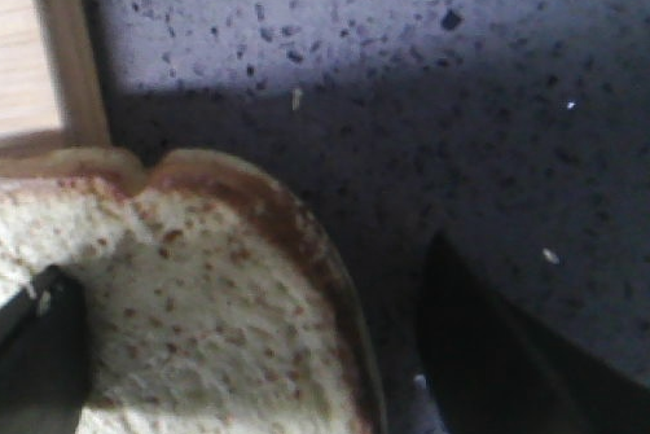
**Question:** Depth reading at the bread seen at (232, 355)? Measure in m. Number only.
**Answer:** 0.110

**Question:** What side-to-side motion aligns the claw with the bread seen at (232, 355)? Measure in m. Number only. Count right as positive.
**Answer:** -0.003

